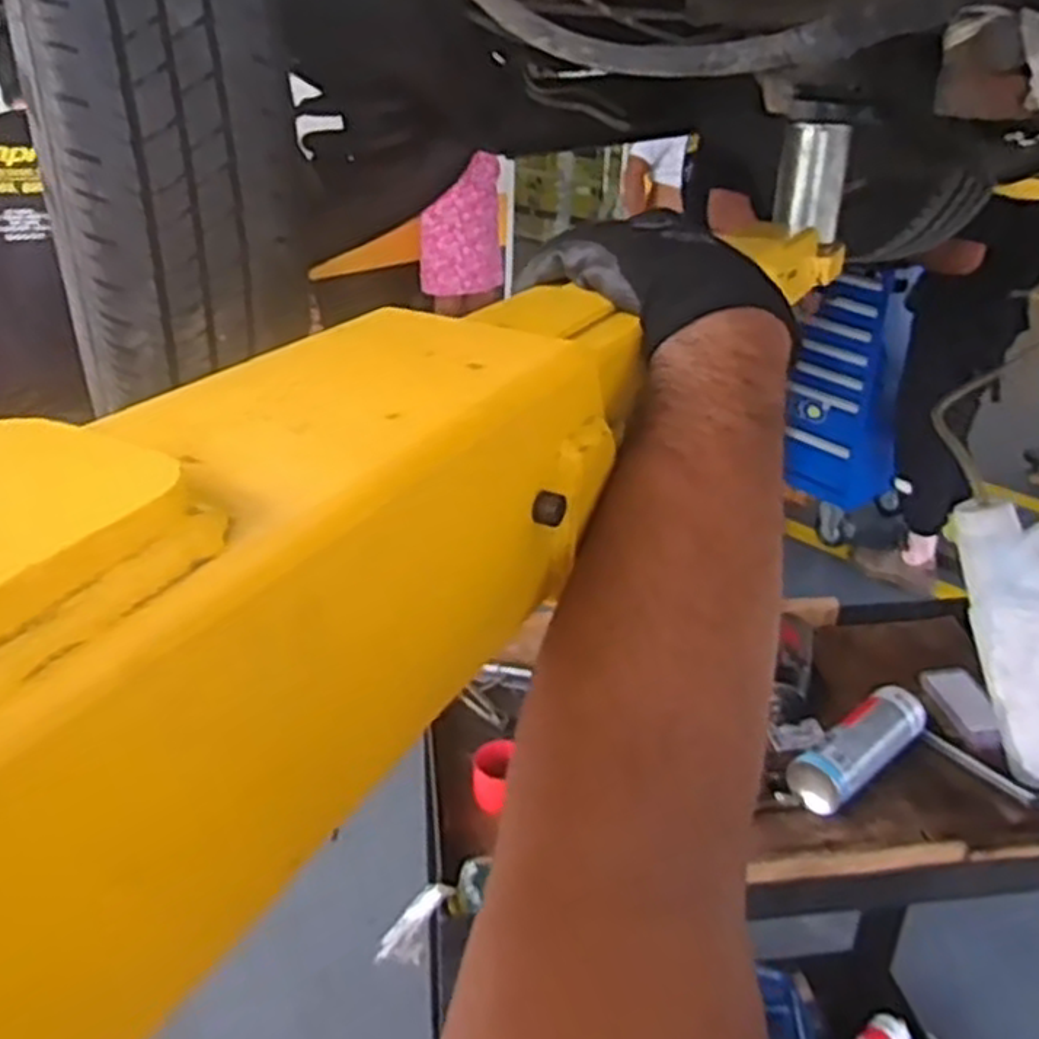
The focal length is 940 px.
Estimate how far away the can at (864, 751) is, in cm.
110.3
